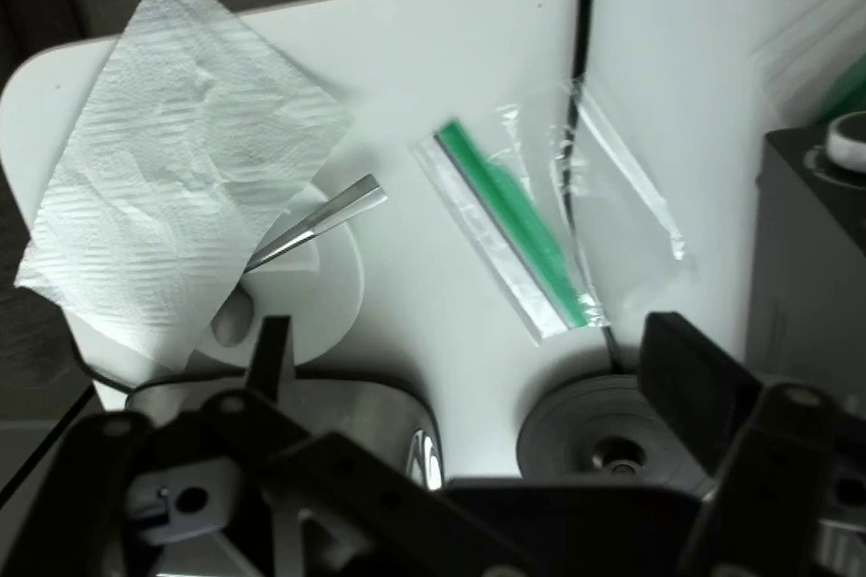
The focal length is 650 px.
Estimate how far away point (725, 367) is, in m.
0.127
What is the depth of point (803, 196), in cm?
31.3
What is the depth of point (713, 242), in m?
0.408
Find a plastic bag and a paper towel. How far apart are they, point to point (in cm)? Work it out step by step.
Plastic bag: pixel (581, 270), depth ≈ 43.1 cm
Paper towel: pixel (210, 130), depth ≈ 42.5 cm
Offset in the image plane ≈ 26.3 cm
Depth offset = 43.1 - 42.5 = 0.6 cm
Total distance = √(offset in the image plane² + depth offset²) = √(26.3² + 0.6²) = 26.3 cm
